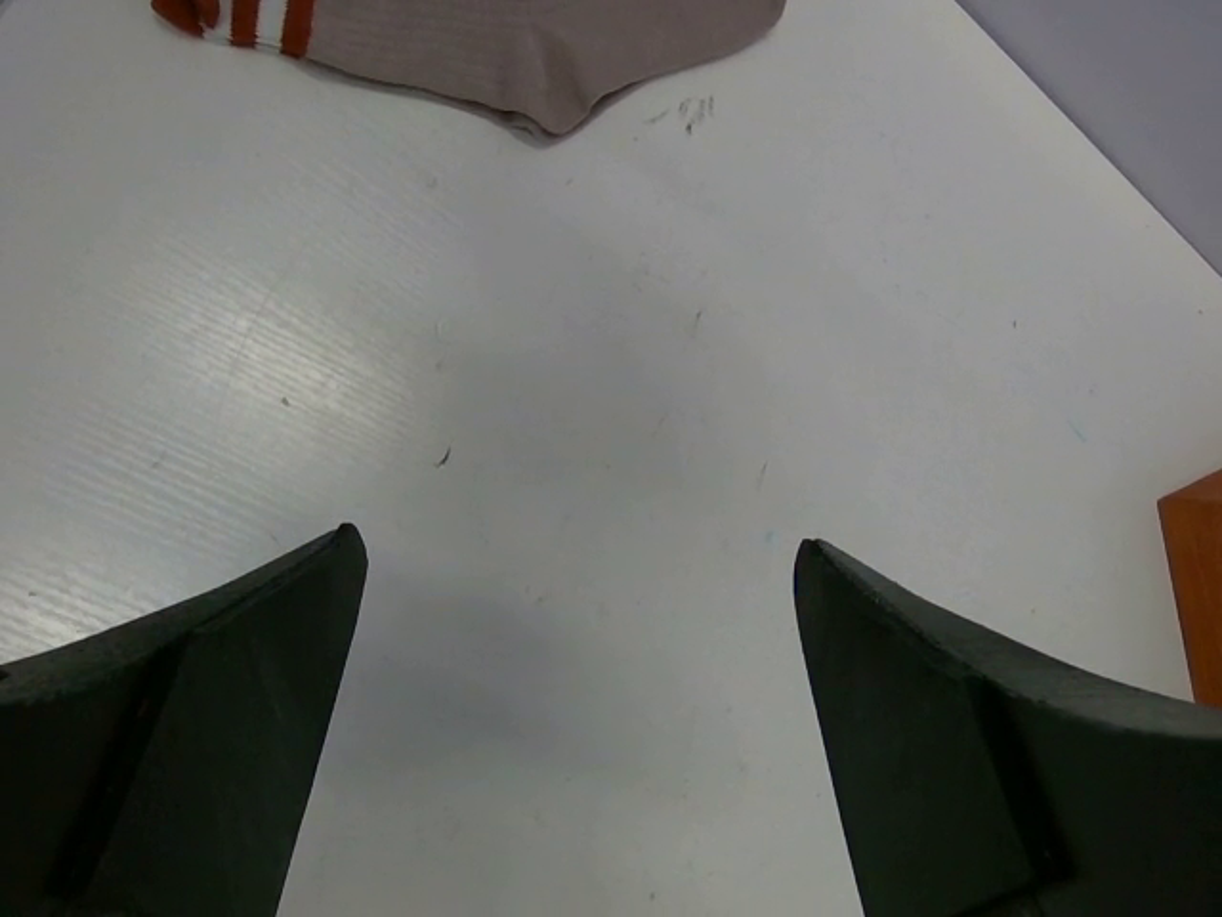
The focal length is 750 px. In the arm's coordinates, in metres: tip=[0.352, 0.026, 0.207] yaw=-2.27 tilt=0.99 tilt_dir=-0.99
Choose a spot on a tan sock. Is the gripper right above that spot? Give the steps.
Tan sock: pixel (541, 62)
Spot straight below the gripper: (419, 521)
Offset right in the image: about 0.045 m
Offset up in the image: about 0.208 m
Image right, in the arm's axes = (cos(yaw), sin(yaw)) = (cos(-2.27), sin(-2.27)) = (-0.644, -0.765)
Image up, in the arm's axes = (-sin(yaw), cos(yaw)) = (0.765, -0.644)
Move = offset right * image right + offset up * image up = 0.045 * (-0.644, -0.765) + 0.208 * (0.765, -0.644) = (0.130, -0.168) m
Target = tip + move = (0.352, 0.026) + (0.130, -0.168) = (0.482, -0.142) m
Distance to move = sqrt(0.130^2 + (-0.168)^2) = 0.212 m
Lined up (within 0.02 m)? 0.212 >= 0.02, so no
